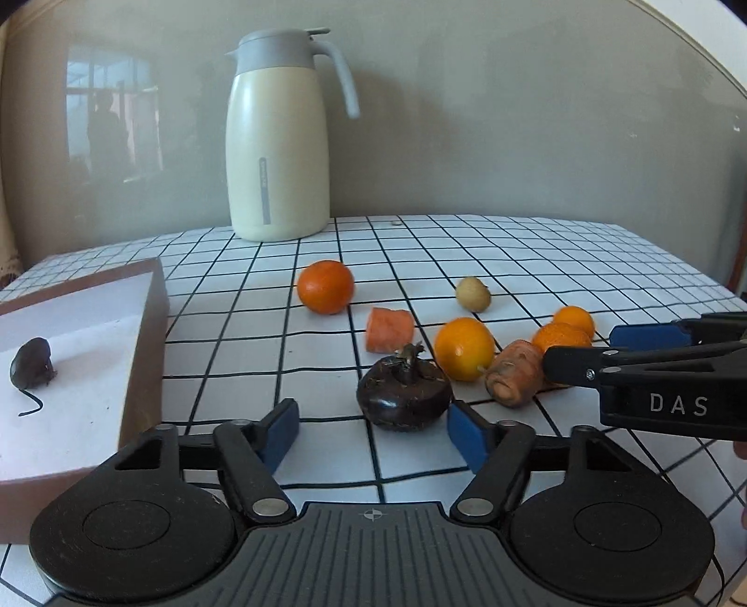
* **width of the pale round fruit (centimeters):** 2.9
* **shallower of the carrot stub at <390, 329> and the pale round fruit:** carrot stub
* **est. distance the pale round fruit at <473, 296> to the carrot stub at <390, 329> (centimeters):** 8.4
